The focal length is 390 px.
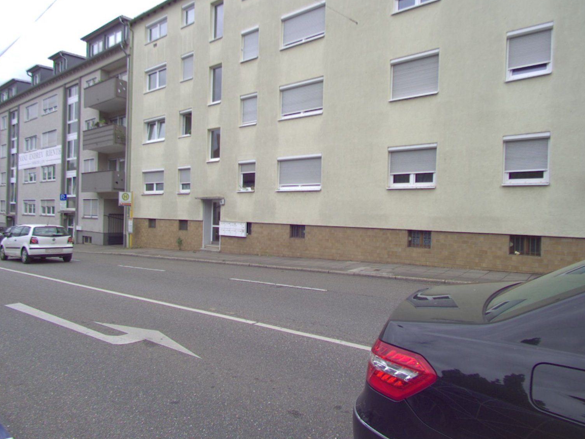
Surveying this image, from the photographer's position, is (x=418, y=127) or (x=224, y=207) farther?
(x=224, y=207)

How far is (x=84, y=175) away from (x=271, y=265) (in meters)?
17.8

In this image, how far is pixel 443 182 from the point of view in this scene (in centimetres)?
1214

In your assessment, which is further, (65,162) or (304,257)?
(65,162)

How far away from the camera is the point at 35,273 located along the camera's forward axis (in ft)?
36.6

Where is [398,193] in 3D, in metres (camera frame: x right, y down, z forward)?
(3.54, -0.86, 13.02)

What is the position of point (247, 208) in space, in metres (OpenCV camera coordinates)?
(-2.00, -0.48, 17.25)

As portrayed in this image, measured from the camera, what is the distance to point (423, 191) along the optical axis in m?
12.5

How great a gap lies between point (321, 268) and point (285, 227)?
150 inches

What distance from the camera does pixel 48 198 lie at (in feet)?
102

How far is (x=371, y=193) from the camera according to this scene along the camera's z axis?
536 inches

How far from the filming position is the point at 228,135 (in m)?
18.0

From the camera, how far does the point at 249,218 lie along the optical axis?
17.1 metres

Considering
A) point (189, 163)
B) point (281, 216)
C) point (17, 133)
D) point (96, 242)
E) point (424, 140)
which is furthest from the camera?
point (17, 133)

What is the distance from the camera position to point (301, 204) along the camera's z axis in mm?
15440

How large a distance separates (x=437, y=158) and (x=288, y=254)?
6.78 metres

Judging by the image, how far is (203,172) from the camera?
19.1 m

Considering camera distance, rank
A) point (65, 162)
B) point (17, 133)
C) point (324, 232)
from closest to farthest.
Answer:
1. point (324, 232)
2. point (65, 162)
3. point (17, 133)

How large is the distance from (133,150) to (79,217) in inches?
322

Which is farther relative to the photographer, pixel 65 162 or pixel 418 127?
pixel 65 162

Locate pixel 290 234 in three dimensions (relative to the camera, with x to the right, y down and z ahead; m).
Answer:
(-0.09, 0.57, 15.87)

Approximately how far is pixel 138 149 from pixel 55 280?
1449cm

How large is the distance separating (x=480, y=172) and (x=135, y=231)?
1879cm
